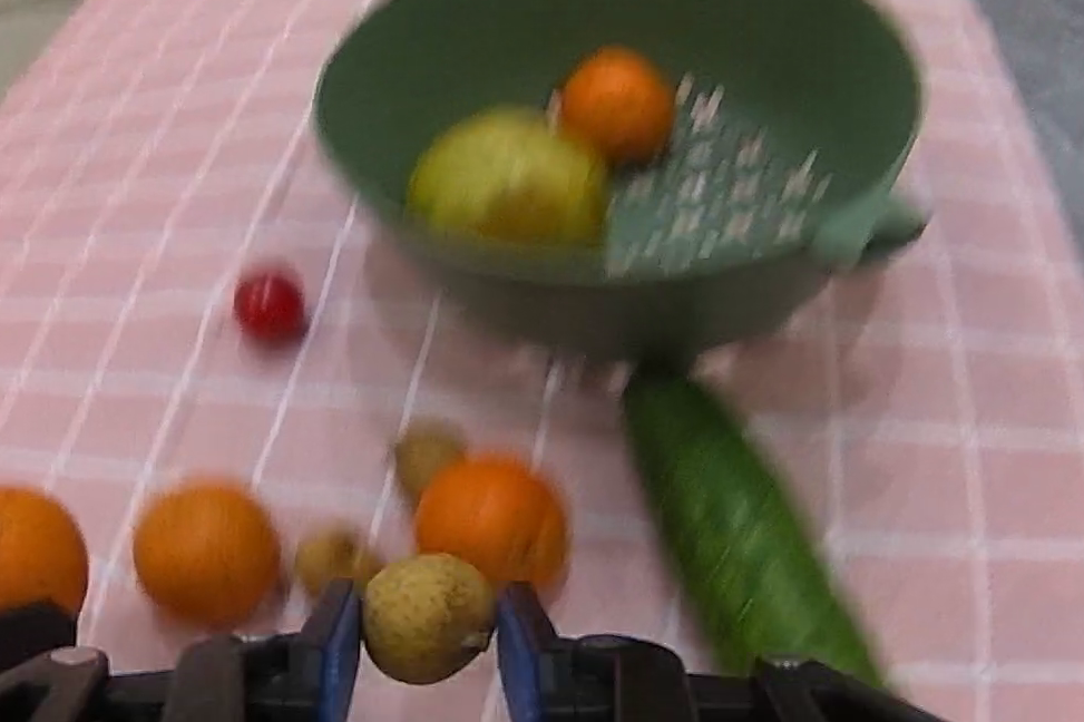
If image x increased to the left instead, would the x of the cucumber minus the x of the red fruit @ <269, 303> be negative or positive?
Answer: Negative.
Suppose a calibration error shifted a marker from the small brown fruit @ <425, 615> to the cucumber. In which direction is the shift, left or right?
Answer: Right.
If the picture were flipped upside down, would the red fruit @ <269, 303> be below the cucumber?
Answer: Yes.
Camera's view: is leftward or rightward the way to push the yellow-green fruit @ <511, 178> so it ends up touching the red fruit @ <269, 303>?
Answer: Leftward.
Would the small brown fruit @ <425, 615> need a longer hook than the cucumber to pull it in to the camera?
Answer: No.
